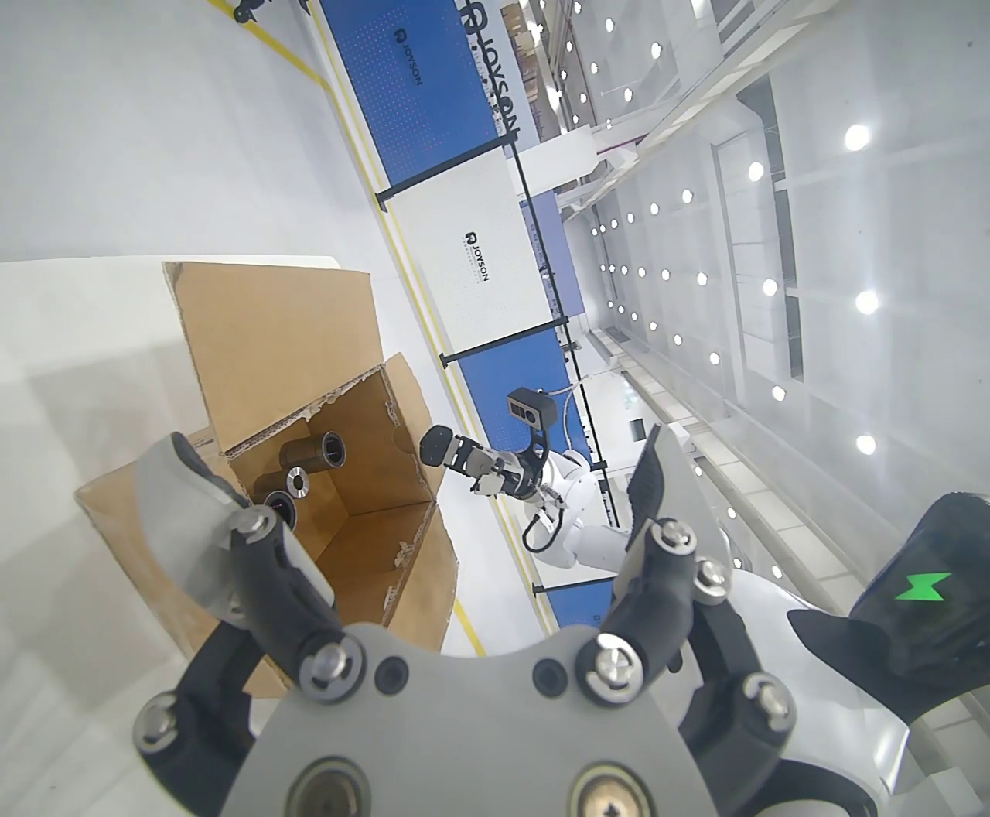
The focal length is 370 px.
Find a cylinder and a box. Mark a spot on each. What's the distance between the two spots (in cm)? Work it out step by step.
Cylinder: pixel (325, 452), depth ≈ 48.2 cm
Box: pixel (283, 344), depth ≈ 30.0 cm
Gap across the image ≈ 11.3 cm
Depth gap = 48.2 - 30.0 = 18.2 cm
Straight-line distance = √(gap across the image² + depth gap²) = √(11.3² + 18.2²) = 21.4 cm
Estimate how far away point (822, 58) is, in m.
3.298
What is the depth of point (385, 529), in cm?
53.9
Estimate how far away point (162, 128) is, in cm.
113.8
